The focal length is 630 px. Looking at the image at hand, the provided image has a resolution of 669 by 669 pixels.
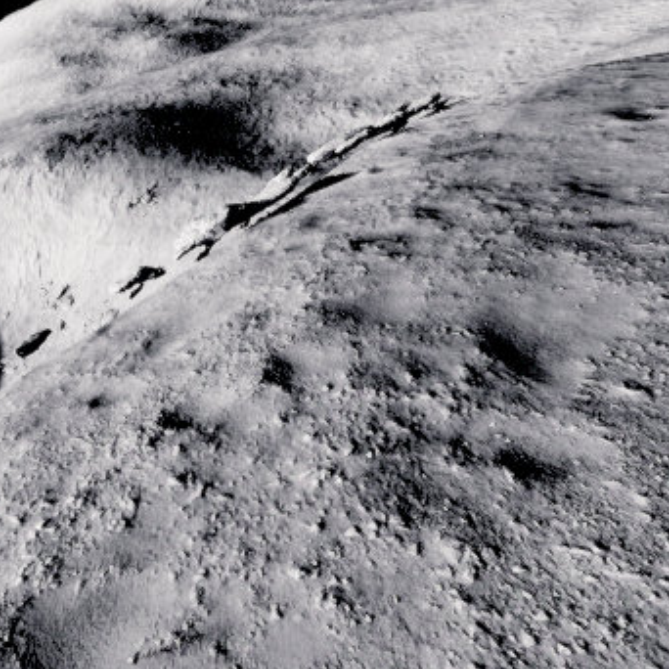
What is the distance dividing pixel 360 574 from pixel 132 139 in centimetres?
7812

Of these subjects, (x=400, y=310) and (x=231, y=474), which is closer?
(x=231, y=474)

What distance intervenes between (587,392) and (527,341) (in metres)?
0.81

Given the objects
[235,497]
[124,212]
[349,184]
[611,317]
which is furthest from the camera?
[124,212]

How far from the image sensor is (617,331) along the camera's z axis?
217 inches

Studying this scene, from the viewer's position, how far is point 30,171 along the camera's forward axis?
69084mm

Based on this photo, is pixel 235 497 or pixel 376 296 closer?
pixel 235 497

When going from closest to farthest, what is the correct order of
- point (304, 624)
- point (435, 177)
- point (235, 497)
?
point (304, 624) < point (235, 497) < point (435, 177)

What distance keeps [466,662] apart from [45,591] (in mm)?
2480

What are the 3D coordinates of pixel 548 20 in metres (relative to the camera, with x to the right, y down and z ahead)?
(26.71, -40.41, 81.11)

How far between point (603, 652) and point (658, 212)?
18.3ft

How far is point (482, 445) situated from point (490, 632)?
1.38 m

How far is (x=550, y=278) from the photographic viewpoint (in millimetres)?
6521

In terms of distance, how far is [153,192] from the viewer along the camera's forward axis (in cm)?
6341

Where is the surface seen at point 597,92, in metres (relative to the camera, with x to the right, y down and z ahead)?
(5.34, -5.12, 13.62)

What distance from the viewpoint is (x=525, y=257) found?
7.07 metres

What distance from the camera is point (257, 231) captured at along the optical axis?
1133cm

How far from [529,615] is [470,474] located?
1007mm

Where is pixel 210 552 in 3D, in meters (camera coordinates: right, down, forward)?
(-0.81, 1.33, 4.03)

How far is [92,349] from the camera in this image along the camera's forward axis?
26.3 ft

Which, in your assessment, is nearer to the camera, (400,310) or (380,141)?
(400,310)

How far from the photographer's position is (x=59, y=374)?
7.43 metres

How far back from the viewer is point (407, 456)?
14.9 ft
